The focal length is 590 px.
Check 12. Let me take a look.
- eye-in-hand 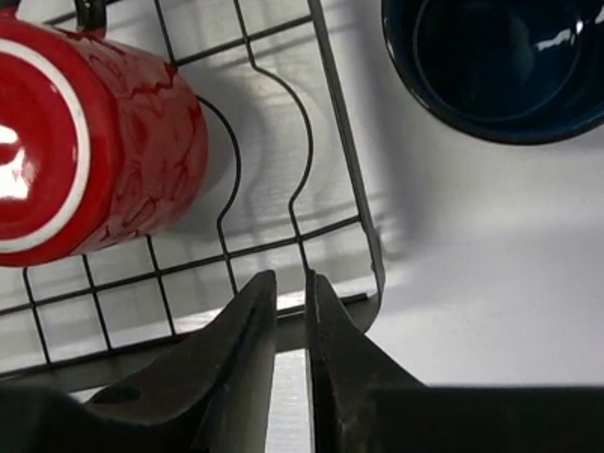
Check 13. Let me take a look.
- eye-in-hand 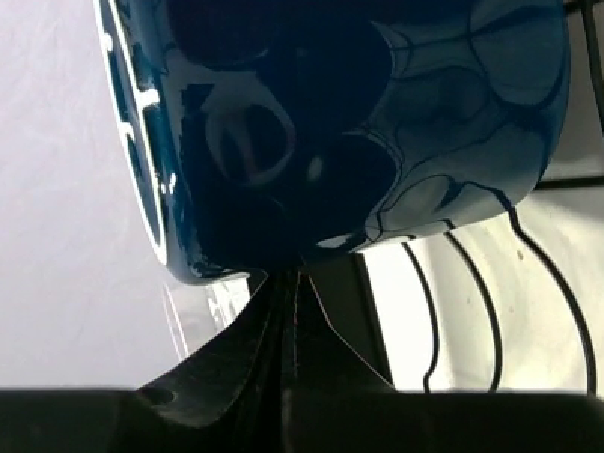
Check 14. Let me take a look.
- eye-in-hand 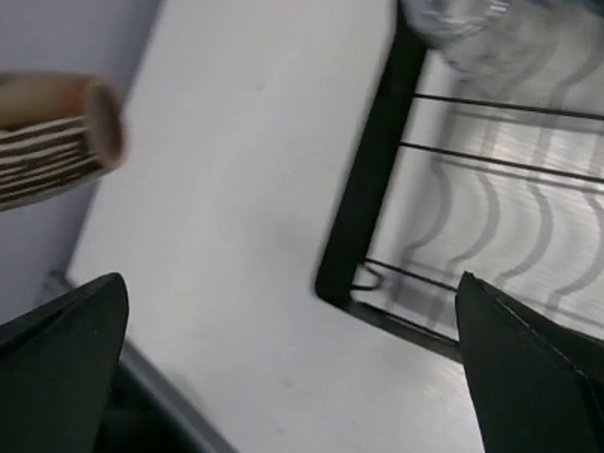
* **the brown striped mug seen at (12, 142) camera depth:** 25.0cm
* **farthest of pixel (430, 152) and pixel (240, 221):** Pixel (240, 221)
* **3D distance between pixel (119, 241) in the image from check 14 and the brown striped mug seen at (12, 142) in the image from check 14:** 46.9cm
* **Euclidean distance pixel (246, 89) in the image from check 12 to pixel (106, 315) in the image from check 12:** 14.2cm
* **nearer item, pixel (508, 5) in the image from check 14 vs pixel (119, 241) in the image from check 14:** Pixel (508, 5) in the image from check 14
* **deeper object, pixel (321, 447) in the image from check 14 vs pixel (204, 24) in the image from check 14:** Pixel (204, 24) in the image from check 14
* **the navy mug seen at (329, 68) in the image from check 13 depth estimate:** 9.5cm
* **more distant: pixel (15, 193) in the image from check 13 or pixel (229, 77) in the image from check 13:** Pixel (15, 193) in the image from check 13
